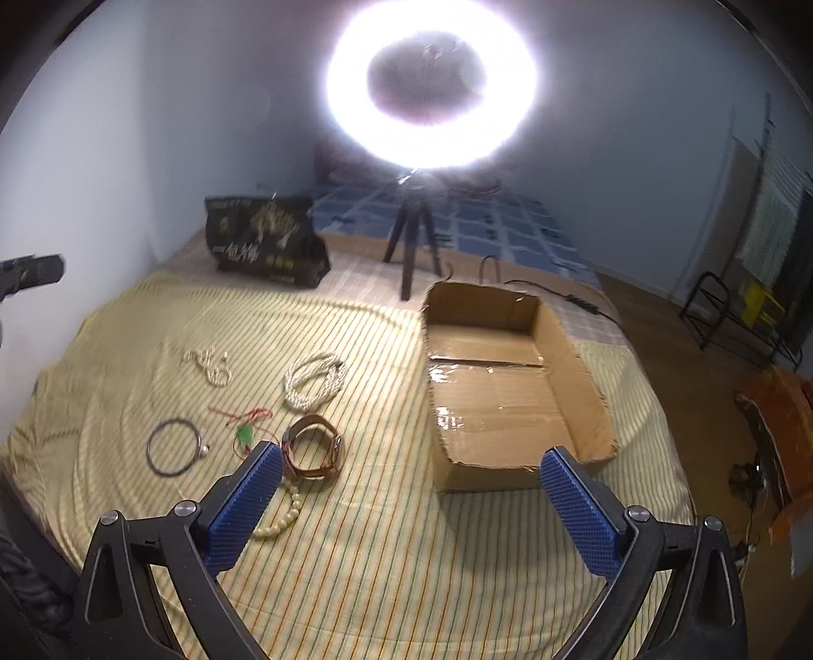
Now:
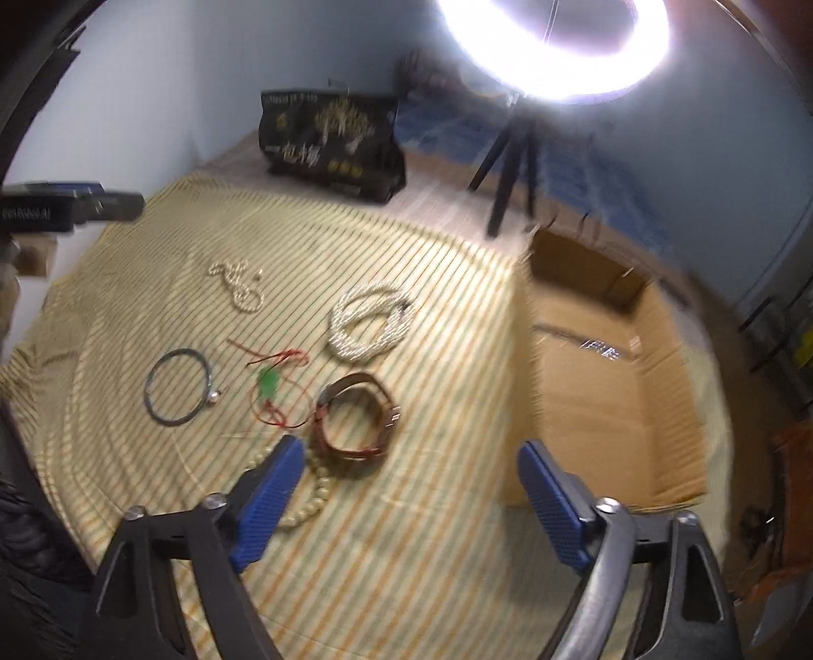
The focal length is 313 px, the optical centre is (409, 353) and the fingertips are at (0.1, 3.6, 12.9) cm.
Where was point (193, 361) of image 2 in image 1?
[183, 426]
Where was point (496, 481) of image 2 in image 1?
[428, 478]
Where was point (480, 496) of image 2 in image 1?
[417, 490]
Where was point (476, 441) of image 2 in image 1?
[407, 452]
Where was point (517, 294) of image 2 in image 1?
[422, 339]
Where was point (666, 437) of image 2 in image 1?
[576, 419]
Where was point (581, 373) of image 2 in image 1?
[489, 387]
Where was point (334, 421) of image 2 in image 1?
[298, 454]
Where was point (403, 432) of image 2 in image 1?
[349, 455]
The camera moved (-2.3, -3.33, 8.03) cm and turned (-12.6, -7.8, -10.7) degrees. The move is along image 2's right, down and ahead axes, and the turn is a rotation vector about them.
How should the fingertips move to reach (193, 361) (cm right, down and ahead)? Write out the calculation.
In image 1: (183, 426)
Lens distortion: too large to triangulate
Depth by eye ≈ 22.3 cm
Right of the camera ≈ -18.6 cm
Down from the camera ≈ 0.7 cm
From the fingertips = (right, down, depth) - fingertips = (-18.6, 0.7, 22.3) - (0.1, 3.6, 12.9) = (-18.7, -2.9, 9.4) cm
Between the fingers? no
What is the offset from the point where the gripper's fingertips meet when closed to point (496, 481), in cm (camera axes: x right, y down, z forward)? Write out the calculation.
In image 1: (428, 478)
Lens distortion: small
With the camera's turn undone = (428, 478) rotated by (12.6, 7.8, 10.7) degrees = (452, 410)
Disparity in y = 410 - 481 = -71 px
Pixels from centre = 410 - 353 = 57 px
Depth = (focal length · move down - pixels from centre · move ahead) / disparity = (313 · (-3.33) - 57 · 8.03) / (-71) = (-1042.29 - 457.71) / (-71) = -1500 / (-71) = 21.1 cm
Right of the camera ≈ 6.5 cm
Down from the camera ≈ 9.5 cm
From the fingertips = (right, down, depth) - fingertips = (6.5, 9.5, 21.1) - (0.1, 3.6, 12.9) = (6.4, 5.9, 8.2) cm
Between the fingers? no
